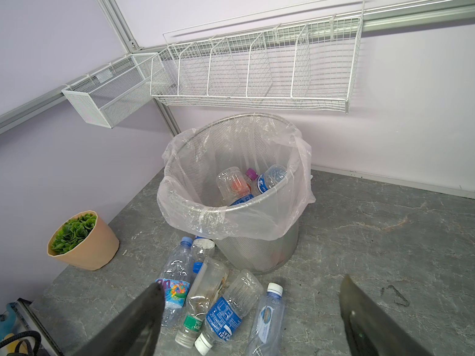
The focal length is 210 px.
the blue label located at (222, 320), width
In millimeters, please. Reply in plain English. Around 60 mm across.
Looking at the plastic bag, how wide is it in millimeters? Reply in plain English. About 263 mm across.
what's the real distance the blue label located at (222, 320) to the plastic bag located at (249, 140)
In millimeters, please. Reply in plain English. Roughly 364 mm.
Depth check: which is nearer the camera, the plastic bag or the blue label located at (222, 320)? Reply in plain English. That would be the blue label.
